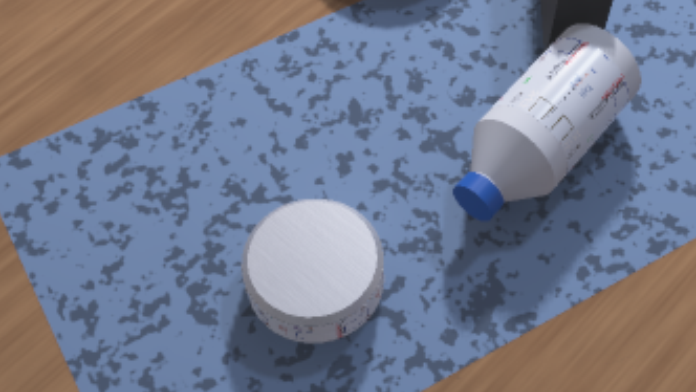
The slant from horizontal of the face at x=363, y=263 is 1°.
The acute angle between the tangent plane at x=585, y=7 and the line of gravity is 0°.
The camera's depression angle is 60°.
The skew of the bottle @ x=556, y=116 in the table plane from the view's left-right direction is 49°.
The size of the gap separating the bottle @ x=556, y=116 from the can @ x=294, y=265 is 6 cm.
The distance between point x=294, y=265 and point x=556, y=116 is 18 cm.
